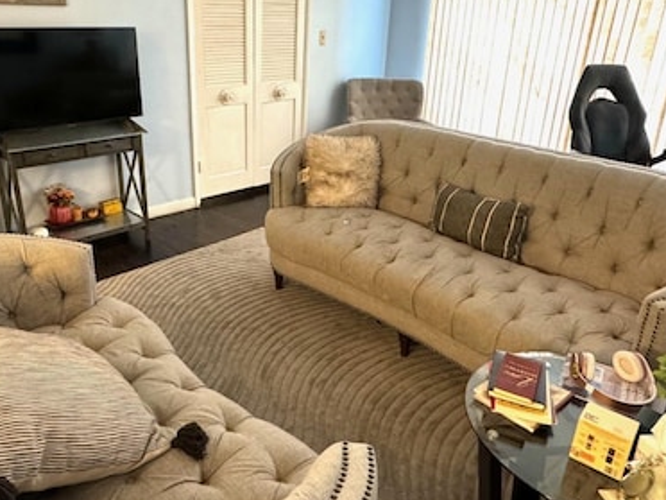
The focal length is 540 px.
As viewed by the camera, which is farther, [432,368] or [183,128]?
[183,128]

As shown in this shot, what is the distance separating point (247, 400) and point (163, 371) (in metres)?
0.71

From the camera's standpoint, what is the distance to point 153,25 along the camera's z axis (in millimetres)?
3455

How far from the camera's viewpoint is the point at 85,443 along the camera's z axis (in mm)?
1060

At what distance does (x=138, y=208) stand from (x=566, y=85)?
3.34m

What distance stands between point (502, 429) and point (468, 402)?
0.37 feet

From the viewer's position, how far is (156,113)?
12.1 ft

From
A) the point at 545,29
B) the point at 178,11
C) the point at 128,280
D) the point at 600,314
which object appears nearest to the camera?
the point at 600,314

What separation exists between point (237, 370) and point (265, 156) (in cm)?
259

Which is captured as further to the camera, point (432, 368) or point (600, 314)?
point (432, 368)

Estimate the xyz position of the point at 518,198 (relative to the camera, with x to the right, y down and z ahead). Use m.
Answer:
(0.82, -0.24, 2.49)

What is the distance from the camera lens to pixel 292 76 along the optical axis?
177 inches

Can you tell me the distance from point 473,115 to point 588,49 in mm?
1051

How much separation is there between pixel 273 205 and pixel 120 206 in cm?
134

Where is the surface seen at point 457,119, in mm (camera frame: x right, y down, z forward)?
(1110, -1194, 4944)

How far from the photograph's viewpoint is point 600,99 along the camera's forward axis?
11.8 ft

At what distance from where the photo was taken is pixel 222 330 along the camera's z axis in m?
2.60

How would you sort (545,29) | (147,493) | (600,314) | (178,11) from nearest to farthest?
(147,493)
(600,314)
(178,11)
(545,29)

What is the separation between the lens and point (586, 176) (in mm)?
2347

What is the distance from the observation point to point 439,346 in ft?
7.28

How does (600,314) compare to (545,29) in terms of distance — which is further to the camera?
(545,29)

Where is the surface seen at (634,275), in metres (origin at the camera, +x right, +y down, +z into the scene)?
(1.13, 0.09, 2.15)

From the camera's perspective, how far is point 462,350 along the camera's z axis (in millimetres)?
2127
